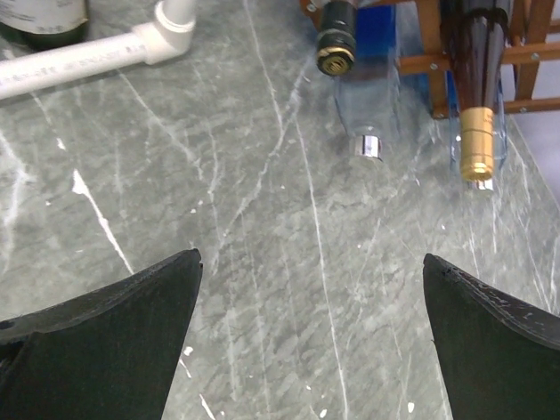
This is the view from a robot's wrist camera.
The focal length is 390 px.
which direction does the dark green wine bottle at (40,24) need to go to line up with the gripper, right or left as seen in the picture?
Right

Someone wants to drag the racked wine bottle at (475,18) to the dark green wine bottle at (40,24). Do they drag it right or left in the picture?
Left

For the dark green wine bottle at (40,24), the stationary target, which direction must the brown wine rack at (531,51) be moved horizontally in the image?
Left

